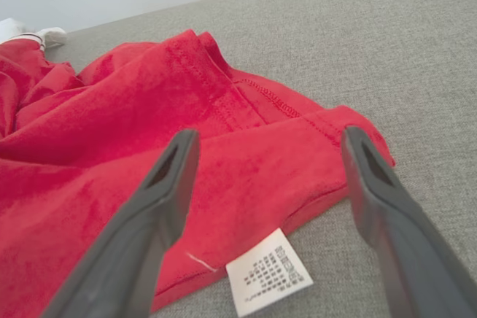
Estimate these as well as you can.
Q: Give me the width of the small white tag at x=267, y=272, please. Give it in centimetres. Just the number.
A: 2.9
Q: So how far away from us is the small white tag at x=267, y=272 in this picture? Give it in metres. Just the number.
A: 0.136
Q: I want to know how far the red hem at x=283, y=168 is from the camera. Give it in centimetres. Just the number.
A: 16.5
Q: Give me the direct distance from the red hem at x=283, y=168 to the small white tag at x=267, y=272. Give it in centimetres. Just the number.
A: 4.7
